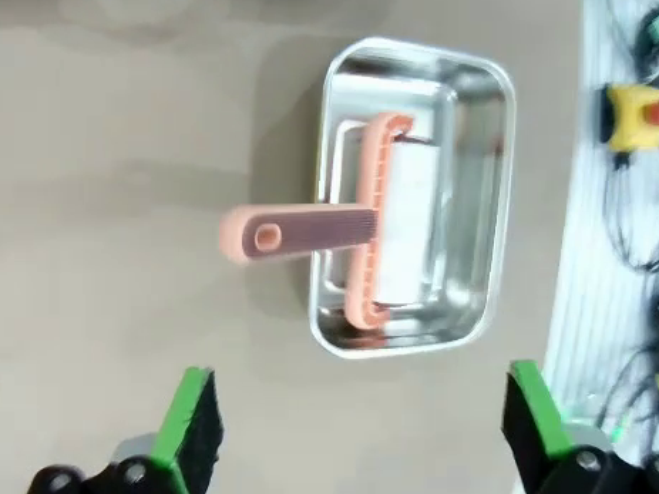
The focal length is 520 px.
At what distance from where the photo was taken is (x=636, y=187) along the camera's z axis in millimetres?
639

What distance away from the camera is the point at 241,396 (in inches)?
13.67

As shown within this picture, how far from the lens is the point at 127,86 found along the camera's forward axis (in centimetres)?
28.3

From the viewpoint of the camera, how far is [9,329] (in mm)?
285

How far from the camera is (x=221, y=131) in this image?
1.009ft

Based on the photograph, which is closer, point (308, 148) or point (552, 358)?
point (308, 148)

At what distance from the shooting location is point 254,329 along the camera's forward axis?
341mm

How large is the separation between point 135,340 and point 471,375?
10.45 inches

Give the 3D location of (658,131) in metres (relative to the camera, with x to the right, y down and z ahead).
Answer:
(0.413, -0.144, 0.548)

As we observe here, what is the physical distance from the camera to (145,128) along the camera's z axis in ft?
0.96

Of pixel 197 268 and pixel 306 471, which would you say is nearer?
pixel 197 268

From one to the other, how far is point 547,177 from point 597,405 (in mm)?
471

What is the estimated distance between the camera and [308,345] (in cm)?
35.6

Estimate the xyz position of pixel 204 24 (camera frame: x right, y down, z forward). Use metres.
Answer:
(-0.077, -0.134, 0.289)

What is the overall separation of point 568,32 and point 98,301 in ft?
1.35

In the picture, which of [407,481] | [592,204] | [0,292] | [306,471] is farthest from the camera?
[592,204]

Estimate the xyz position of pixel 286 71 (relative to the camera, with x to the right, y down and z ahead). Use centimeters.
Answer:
(-2.8, -11.0, 31.2)

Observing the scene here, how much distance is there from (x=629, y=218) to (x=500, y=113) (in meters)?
0.46

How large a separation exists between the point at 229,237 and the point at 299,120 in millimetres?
136

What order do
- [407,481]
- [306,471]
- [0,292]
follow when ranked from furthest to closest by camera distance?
1. [407,481]
2. [306,471]
3. [0,292]

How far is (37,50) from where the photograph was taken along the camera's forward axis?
259 millimetres

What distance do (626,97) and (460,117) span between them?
1.124 feet

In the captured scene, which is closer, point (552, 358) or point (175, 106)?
point (175, 106)
